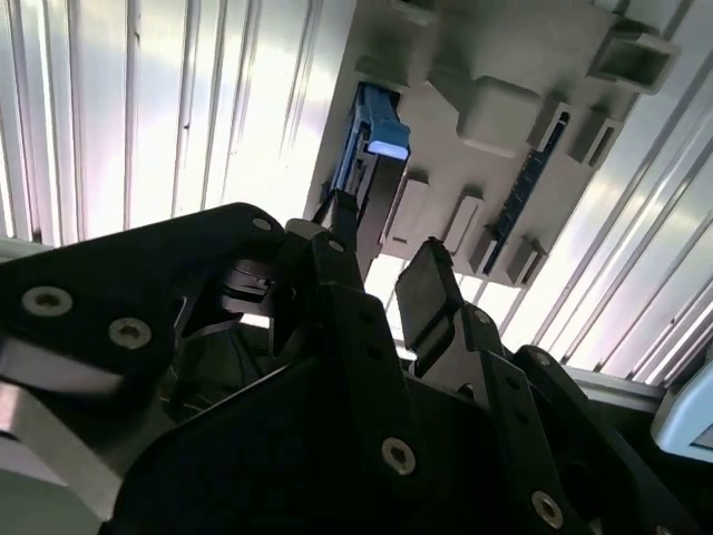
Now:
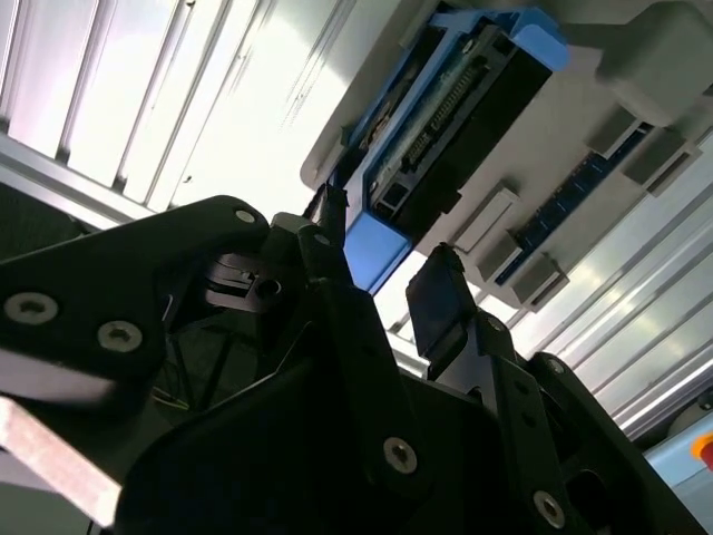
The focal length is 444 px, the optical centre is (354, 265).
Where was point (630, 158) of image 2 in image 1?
[568, 142]
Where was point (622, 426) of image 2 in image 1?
[658, 367]
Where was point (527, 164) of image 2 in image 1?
[481, 170]
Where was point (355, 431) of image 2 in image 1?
on the gripper
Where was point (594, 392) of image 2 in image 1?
[619, 343]
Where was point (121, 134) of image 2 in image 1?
hidden
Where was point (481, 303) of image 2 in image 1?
[484, 290]
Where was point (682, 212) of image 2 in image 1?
[639, 169]
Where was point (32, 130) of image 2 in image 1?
hidden
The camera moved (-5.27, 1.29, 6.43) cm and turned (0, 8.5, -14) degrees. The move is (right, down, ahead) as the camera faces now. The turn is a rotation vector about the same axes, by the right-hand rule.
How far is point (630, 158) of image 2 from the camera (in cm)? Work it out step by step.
In image 1: (568, 142)
Lens distortion: small
Corrected for the turn = (568, 142) rotated by (0, -8.5, 14) degrees = (514, 194)
Disparity in x = 514 - 630 = -116 px
Pixels from centre = 514 - 354 = 160 px
Depth = (focal length × move right - pixels from centre × move ahead) / disparity = (444 × (-5.27) - 160 × 6.43) / (-116) = (-2339.88 - 1028.8) / (-116) = -3368.68 / (-116) = 29.0 cm
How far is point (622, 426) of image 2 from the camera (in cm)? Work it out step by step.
In image 1: (658, 367)
Lens distortion: small
Corrected for the turn = (658, 367) rotated by (0, -8.5, 14) degrees = (540, 416)
Disparity in x = 540 - 622 = -82 px
Pixels from centre = 540 - 354 = 186 px
Depth = (focal length × move right - pixels from centre × move ahead) / disparity = (444 × (-5.27) - 186 × 6.43) / (-82) = (-2339.88 - 1195.98) / (-82) = -3535.86 / (-82) = 43.1 cm
